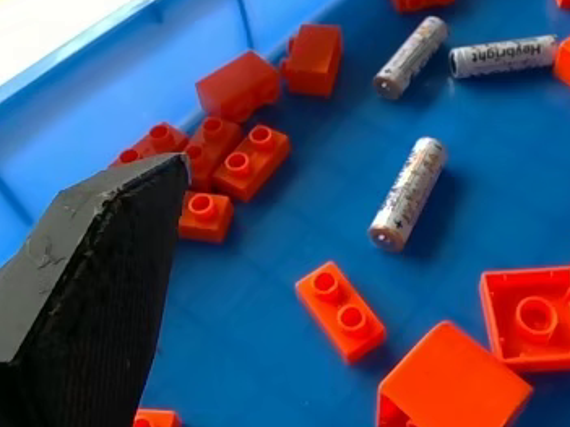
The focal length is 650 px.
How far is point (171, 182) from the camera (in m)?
0.089
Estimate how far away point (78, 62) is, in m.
0.212
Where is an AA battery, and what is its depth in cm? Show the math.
Position in the image: (518, 52)
Edges: (451, 64), (554, 49)
Size in pixels = √((554 − 451)² + (64 − 49)²) = 104 px
True size ≈ 4.3 cm
Distance = focal length × true size ÷ size in pixels = 650 × 4.3 ÷ 104 = 26.9 cm
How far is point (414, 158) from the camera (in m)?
0.233
